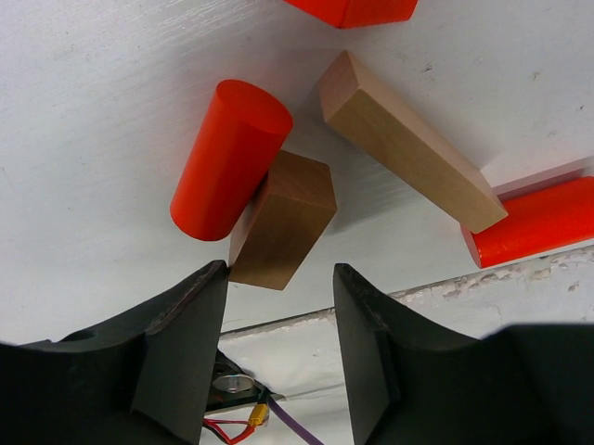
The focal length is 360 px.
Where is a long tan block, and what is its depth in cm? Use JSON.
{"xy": [408, 140], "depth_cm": 9.9}
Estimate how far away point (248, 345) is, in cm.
23.1
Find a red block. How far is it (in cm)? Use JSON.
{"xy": [544, 222], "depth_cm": 13.7}
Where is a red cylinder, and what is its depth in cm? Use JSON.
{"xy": [230, 158], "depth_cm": 10.4}
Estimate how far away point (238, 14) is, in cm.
9.6
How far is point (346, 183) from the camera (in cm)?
14.1
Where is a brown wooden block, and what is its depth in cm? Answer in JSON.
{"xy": [284, 222], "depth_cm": 12.1}
